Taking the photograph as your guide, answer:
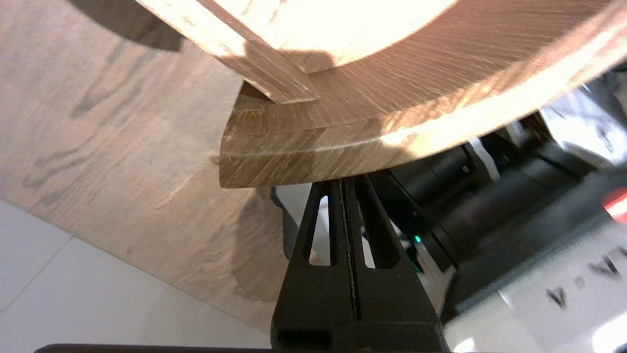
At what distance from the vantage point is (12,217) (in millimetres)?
718

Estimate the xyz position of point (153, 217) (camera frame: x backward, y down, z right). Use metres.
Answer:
(-0.762, 0.093, -0.387)

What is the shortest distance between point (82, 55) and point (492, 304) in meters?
0.72

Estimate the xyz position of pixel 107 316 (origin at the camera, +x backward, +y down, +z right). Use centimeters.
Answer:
(-71.1, 31.2, -46.8)

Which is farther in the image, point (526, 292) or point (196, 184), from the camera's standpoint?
point (196, 184)

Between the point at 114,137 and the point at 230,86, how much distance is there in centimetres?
26.5

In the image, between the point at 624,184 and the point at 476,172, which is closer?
the point at 624,184

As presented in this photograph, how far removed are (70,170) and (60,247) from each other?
221 mm

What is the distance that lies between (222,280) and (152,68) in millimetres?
578

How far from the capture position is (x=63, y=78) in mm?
587

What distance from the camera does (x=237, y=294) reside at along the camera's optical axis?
927mm

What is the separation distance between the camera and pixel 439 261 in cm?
30.5

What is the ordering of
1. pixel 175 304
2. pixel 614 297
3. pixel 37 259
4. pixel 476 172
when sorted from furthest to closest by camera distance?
pixel 175 304
pixel 37 259
pixel 476 172
pixel 614 297

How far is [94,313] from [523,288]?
826 millimetres

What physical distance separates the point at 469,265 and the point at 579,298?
0.267 ft

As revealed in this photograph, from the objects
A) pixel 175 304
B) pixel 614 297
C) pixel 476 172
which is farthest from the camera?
pixel 175 304

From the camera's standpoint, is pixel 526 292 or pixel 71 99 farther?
pixel 71 99

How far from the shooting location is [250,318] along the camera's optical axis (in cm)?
97.6

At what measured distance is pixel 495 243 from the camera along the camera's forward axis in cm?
25.9

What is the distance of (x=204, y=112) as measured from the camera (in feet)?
2.16

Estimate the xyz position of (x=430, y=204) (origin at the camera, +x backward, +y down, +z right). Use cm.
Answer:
(-57.5, 4.7, 21.3)

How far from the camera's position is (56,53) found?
56.7cm

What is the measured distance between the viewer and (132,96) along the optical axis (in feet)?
2.04
